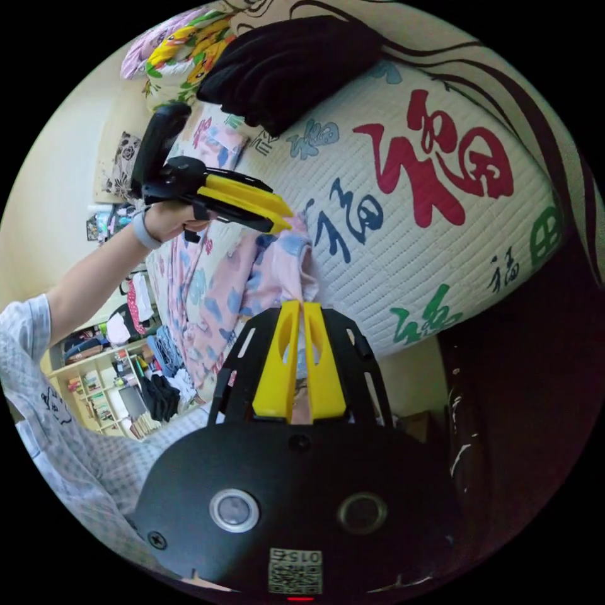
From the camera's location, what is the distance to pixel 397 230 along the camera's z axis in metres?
0.16

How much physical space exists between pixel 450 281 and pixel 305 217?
18.7 centimetres

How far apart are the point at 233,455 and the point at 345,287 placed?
196 mm

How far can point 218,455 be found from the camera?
0.04m

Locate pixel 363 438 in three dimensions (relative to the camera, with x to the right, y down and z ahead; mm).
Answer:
(18, 41, 45)

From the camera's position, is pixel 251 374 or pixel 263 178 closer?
pixel 251 374

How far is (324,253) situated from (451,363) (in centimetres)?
23.7

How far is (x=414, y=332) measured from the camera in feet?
0.64

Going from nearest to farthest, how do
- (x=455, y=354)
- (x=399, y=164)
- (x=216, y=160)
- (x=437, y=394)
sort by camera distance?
(x=399, y=164) → (x=455, y=354) → (x=216, y=160) → (x=437, y=394)

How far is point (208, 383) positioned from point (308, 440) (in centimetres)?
67.3

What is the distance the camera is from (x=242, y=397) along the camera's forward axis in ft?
0.20

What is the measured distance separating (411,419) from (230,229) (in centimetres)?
93.0

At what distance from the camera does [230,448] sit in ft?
0.13

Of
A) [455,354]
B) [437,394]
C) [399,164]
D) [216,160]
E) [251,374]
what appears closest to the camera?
[251,374]

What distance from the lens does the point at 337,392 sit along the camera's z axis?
6.5 cm

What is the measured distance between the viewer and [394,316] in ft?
0.62

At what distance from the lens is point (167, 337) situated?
77.8 centimetres

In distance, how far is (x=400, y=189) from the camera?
145 mm

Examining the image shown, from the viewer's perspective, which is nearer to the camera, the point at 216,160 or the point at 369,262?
the point at 369,262

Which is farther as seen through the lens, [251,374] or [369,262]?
[369,262]

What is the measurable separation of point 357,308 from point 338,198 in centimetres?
13.3

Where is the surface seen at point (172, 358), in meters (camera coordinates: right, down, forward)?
(-0.679, 0.267, 0.735)

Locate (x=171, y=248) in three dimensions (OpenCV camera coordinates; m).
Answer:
(-0.490, -0.212, 0.519)
